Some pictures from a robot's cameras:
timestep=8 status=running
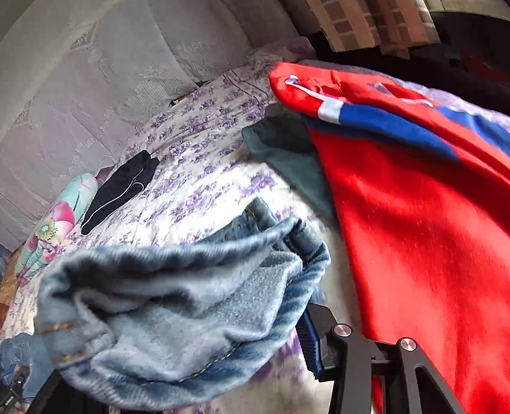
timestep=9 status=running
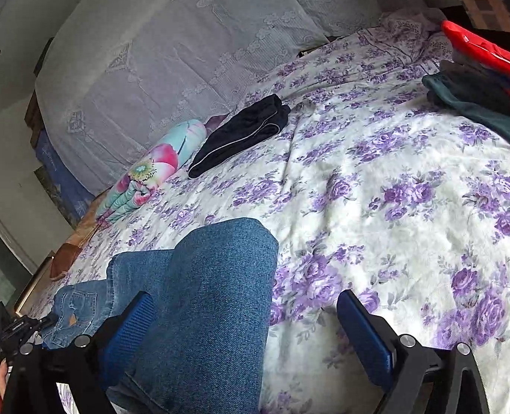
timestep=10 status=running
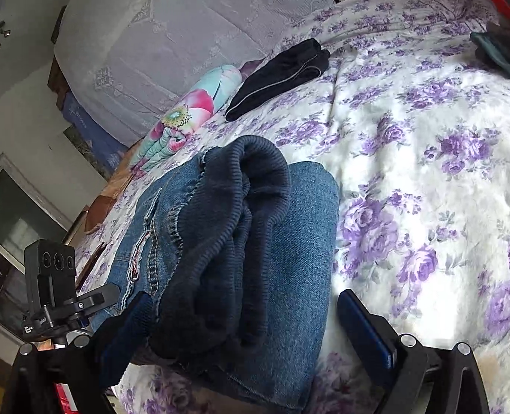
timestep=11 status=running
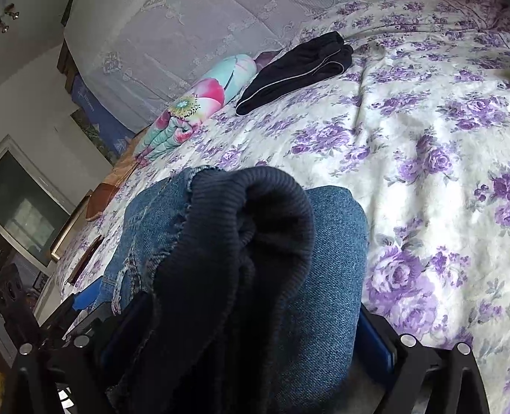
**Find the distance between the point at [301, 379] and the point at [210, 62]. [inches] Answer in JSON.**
{"estimate_in": 40.1}

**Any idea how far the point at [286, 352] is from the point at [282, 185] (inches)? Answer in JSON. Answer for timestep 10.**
{"estimate_in": 3.1}

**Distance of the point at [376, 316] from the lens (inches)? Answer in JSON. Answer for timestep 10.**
{"estimate_in": 3.1}

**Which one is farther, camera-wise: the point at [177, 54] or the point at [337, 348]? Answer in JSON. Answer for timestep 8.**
{"estimate": "point at [177, 54]"}

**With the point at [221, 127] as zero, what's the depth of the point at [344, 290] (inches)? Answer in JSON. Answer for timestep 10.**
{"estimate_in": -16.9}

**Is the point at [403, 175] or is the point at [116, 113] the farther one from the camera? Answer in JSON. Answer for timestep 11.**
{"estimate": "point at [116, 113]"}

